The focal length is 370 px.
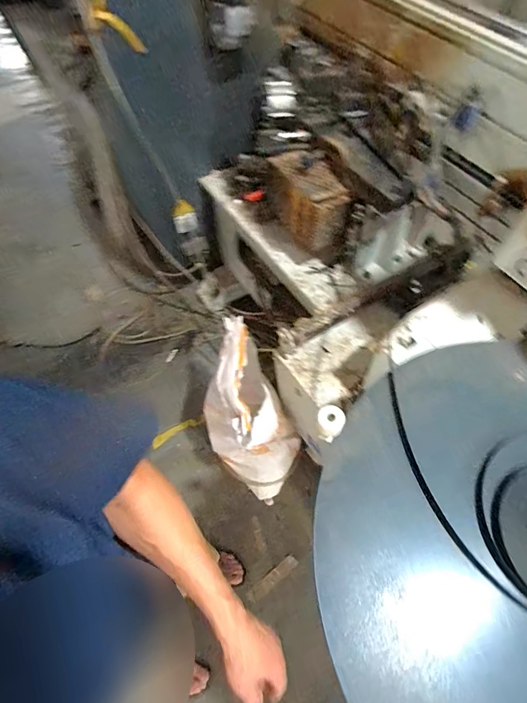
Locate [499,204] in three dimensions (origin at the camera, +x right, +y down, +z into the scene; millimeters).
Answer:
(620, -377, 939)

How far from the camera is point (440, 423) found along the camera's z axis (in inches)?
24.87

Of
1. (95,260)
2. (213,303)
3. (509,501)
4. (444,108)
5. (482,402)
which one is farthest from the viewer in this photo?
(95,260)

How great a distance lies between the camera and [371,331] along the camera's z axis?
1124 millimetres

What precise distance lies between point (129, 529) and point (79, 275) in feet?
6.944

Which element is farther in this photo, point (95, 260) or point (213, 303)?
point (95, 260)

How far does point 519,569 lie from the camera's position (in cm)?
48.2

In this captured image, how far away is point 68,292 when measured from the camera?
2.217m

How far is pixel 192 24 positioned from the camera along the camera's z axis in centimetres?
123.7

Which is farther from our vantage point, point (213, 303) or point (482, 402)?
point (213, 303)

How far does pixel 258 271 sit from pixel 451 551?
1.303m

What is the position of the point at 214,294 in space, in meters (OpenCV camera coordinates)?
(-0.243, -0.284, 2.009)

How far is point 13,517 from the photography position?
4.274 ft

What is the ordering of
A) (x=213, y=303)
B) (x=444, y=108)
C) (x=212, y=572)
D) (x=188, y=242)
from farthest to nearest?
(x=213, y=303)
(x=188, y=242)
(x=444, y=108)
(x=212, y=572)

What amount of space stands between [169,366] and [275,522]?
0.914m

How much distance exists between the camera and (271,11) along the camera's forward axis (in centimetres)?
127.6

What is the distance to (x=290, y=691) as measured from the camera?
1139 mm

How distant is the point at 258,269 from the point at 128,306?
88.7cm

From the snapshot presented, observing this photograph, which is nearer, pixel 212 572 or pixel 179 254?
pixel 212 572

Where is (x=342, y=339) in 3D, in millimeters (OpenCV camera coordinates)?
(243, -28, 1107)

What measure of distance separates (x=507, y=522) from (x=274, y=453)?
3.162 feet

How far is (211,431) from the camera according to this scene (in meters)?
1.381

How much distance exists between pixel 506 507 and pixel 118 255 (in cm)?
215.9
